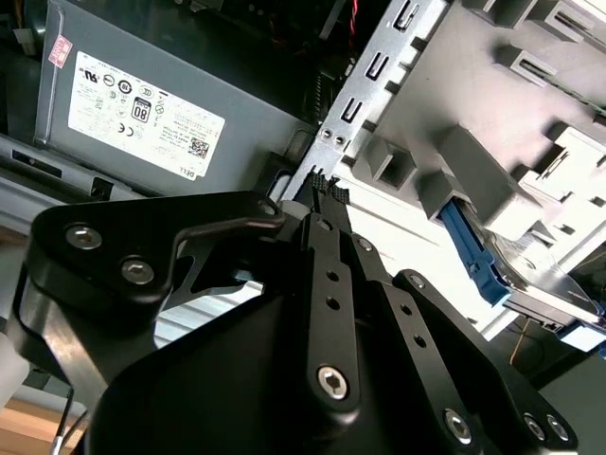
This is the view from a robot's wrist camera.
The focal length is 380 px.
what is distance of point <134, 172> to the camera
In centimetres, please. 21.5 centimetres.
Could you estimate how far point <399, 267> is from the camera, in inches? 17.4 inches.
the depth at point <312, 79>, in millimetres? 284 millimetres.
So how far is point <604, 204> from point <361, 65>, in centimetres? 36.8 centimetres.
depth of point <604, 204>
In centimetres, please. 38.6 centimetres.
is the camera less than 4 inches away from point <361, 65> Nope.
